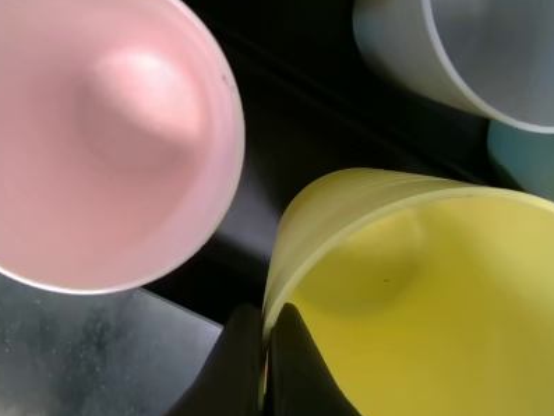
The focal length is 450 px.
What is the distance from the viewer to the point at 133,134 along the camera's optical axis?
0.162 m

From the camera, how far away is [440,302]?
0.163m

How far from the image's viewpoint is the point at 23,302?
20.1 centimetres

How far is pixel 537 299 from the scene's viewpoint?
128 millimetres

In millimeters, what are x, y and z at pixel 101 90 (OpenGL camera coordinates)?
(-63, 42, -156)

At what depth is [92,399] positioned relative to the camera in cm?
21.8

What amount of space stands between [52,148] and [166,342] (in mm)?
117

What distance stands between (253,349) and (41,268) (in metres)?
0.064

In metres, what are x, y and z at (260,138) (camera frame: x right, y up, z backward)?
(-0.008, 0.030, -0.194)

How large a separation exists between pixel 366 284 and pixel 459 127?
8.3 centimetres

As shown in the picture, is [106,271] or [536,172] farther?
[536,172]

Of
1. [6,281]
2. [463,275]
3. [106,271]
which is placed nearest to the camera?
[106,271]

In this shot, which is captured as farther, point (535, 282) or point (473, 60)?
point (473, 60)

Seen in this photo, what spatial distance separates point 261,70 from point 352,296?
0.099 meters

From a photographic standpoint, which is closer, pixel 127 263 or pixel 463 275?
pixel 127 263

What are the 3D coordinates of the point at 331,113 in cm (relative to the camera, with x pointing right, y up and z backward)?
(2.3, 4.1, -19.6)

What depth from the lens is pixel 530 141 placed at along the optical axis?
0.175 m

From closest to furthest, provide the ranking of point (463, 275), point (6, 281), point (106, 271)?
point (106, 271)
point (463, 275)
point (6, 281)

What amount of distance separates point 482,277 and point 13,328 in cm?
19.9

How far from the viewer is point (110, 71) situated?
155 millimetres

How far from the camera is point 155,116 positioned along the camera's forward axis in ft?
0.538

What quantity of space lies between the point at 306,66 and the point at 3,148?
119mm

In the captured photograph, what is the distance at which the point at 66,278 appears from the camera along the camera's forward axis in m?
0.112
